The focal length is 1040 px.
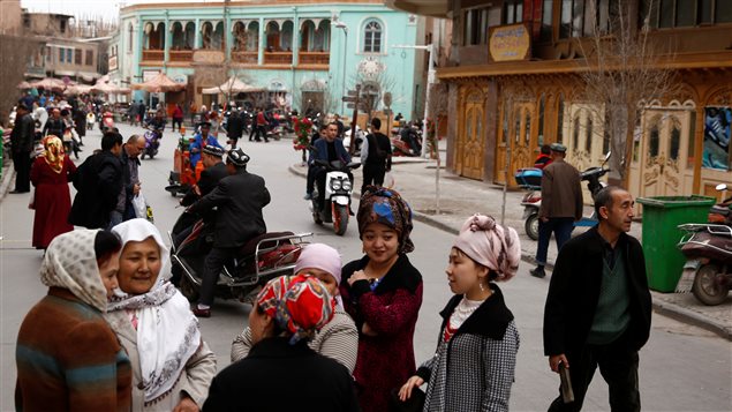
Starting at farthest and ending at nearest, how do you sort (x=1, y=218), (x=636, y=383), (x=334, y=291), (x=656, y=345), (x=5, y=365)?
(x=1, y=218)
(x=656, y=345)
(x=5, y=365)
(x=636, y=383)
(x=334, y=291)

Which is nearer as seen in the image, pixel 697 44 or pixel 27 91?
pixel 697 44

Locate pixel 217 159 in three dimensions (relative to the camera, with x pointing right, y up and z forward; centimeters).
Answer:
(-166, 51, 1153)

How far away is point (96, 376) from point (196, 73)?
228ft

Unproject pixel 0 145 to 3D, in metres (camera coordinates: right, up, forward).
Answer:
(-8.25, 1.35, 23.39)

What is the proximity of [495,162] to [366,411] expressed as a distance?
76.4ft

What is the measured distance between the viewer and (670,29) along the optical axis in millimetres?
20438

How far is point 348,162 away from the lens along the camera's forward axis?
17.7 metres

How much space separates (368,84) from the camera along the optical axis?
59.8m

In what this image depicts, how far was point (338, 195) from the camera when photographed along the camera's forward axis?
1673 centimetres

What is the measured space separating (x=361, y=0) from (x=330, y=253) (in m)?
61.3

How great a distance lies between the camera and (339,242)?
1571cm

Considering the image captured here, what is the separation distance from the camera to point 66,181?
1365 centimetres

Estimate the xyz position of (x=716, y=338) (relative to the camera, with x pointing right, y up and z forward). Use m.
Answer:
(3.48, -1.32, 10.28)

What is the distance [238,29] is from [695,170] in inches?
2271

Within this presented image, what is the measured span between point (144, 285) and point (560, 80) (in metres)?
21.1

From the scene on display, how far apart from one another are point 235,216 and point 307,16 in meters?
59.0

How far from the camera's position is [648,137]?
20.5 metres

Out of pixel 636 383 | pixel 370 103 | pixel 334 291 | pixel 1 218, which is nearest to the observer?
pixel 334 291

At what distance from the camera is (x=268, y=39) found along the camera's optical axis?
7250 cm

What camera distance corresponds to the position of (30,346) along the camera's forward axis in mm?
3531

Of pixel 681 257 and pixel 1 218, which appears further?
pixel 1 218

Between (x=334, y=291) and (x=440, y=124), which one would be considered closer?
(x=334, y=291)
